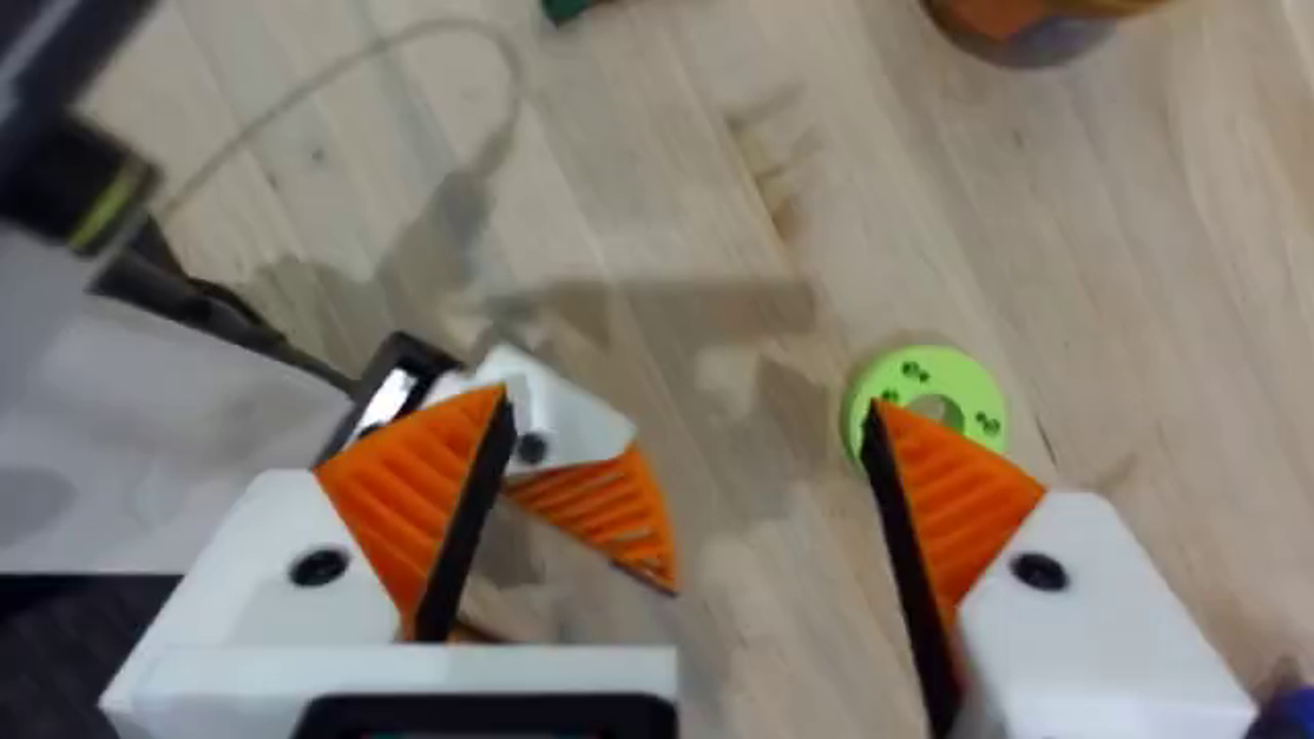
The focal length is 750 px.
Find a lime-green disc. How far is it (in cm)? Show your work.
Location: (924, 378)
Opposite edges: (845, 404), (1003, 397)
Apparent size = sqrt((1003 - 845)^2 + (404 - 397)^2) = 158 px
True size: about 8.5 cm
Depth = focal length * true size / apparent size = 750 * 8.5 / 158 = 40.3 cm
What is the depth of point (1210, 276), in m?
0.43
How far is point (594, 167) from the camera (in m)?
0.40
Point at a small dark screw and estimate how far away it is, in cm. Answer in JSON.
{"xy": [1033, 565], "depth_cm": 10.8}
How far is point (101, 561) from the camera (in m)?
0.16
